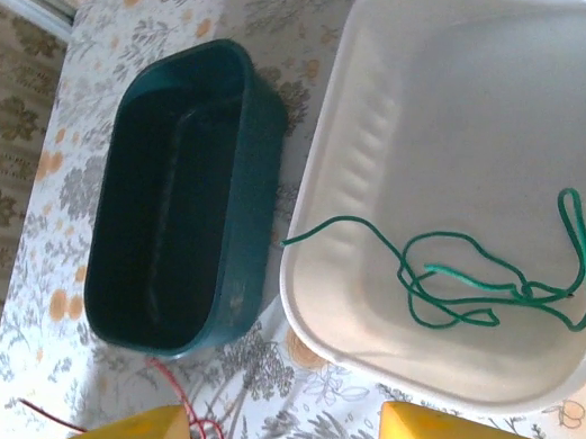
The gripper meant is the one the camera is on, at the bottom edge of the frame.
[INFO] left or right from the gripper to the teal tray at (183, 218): Left
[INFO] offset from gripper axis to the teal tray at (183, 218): Left by 8.9 cm, then down by 7.1 cm
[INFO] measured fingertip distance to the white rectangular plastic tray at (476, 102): 25.7 cm
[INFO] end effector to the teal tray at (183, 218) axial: 32.4 cm
